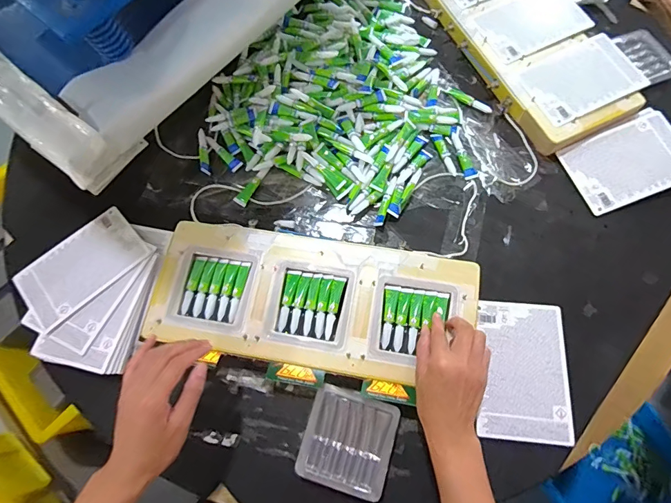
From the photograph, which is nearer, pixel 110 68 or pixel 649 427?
pixel 110 68

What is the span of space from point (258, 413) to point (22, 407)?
558 millimetres

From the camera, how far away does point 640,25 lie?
0.642 m

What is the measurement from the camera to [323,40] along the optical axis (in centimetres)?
65.9

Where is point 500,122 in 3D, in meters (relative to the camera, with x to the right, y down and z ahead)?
(0.267, -0.209, 0.619)

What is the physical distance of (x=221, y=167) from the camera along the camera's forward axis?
626 mm

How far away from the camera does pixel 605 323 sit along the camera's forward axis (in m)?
0.515

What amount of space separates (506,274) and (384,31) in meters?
0.465

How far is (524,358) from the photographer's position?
0.513 metres

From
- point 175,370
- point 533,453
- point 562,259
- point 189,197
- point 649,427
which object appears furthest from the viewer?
point 649,427

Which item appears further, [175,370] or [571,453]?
[571,453]

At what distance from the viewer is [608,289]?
0.530m

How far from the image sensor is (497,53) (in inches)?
24.34

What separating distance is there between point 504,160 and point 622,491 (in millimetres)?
1073

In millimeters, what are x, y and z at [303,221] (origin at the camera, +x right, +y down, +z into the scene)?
(-49, -47, 597)

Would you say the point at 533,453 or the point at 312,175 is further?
the point at 312,175

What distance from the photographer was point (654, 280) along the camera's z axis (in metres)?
0.526

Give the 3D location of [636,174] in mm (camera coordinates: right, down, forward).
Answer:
(444, -114, 563)

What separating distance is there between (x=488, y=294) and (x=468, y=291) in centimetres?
5.1

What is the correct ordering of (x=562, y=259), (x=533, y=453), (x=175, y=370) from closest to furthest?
(x=175, y=370) < (x=533, y=453) < (x=562, y=259)

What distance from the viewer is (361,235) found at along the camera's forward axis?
0.581 metres

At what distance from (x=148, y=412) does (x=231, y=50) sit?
457 mm

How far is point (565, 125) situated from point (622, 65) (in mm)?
146
